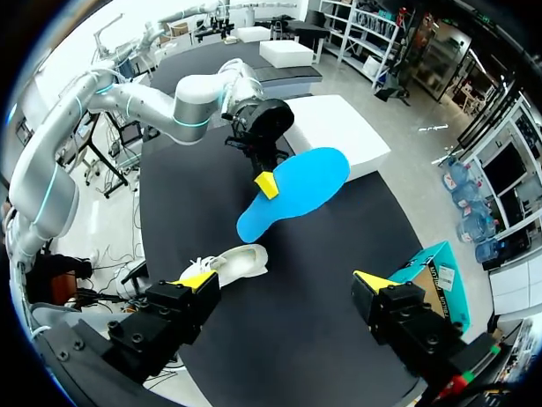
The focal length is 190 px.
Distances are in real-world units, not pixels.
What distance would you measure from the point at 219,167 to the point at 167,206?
25.1 cm

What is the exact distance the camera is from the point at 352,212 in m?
0.614

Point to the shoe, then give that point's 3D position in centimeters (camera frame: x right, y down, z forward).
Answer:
[233, 262], at (-10.5, 16.2, 48.9)

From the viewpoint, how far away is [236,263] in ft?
1.611

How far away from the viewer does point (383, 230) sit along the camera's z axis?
58.5 cm

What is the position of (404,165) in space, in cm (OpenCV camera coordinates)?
(156.7, -46.7, 173.4)

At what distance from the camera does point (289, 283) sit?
1.695 ft

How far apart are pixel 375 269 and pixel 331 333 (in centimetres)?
26.1

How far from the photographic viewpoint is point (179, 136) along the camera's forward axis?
366 millimetres

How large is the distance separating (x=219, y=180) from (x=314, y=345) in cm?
65.2

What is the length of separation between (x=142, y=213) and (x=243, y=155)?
0.477 m

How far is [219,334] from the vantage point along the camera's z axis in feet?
1.452

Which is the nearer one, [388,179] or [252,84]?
[252,84]

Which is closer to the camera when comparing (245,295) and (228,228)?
(245,295)

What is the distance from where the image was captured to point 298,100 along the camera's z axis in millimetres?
668

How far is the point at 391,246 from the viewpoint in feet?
1.828

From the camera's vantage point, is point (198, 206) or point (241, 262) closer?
point (241, 262)

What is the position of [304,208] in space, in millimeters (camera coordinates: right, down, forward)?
(47, 7, 257)
